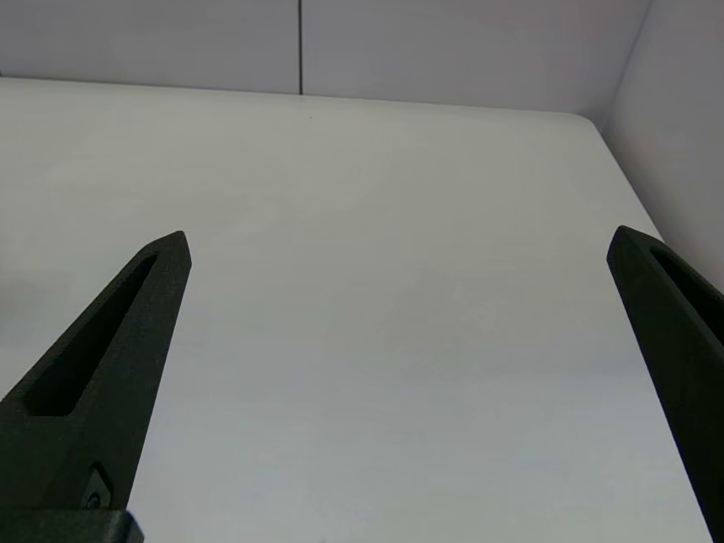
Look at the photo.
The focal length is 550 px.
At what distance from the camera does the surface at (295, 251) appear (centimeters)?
47.9 cm.

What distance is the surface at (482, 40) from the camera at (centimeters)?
67.1 cm.

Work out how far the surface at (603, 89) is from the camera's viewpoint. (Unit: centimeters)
71.0 cm.

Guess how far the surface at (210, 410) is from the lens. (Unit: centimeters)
35.0 cm.

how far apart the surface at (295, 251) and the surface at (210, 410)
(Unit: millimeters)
173 mm.

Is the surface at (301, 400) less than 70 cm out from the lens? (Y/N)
Y.

